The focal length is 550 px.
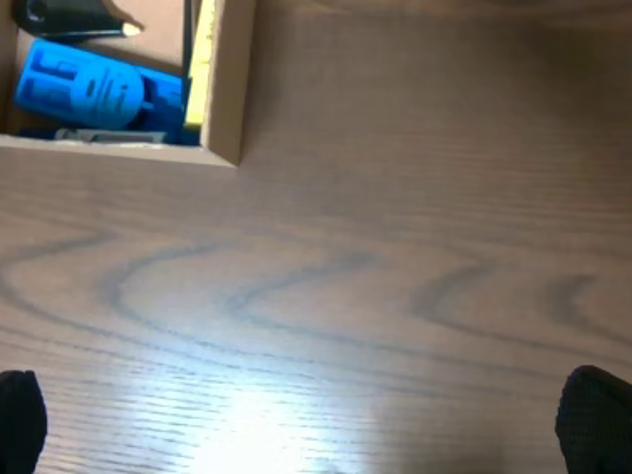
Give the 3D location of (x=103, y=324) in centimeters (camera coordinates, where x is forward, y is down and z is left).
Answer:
(41.1, 6.6, 16.2)

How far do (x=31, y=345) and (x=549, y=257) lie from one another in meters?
0.393

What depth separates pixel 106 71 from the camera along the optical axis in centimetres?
38.0

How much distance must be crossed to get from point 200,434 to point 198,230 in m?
0.152

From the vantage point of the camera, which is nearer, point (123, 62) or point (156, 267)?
point (123, 62)

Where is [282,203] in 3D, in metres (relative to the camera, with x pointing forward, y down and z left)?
(0.405, -0.025, 0.025)

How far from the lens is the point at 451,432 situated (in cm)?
40.2

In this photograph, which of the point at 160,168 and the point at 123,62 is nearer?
the point at 123,62

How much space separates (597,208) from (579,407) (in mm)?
349

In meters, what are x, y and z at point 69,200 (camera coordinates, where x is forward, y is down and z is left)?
(0.411, -0.029, 0.190)

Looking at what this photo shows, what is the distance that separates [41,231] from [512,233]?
35.4 cm

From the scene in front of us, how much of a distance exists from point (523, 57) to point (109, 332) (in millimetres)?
370

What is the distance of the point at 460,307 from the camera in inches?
15.77

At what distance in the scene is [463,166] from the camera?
1.309ft

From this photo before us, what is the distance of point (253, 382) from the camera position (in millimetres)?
407

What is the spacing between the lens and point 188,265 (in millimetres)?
408

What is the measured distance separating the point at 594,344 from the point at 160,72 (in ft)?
1.206

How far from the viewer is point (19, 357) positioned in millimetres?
414

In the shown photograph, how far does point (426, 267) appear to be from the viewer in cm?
40.1

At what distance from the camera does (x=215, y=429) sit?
1.341 feet
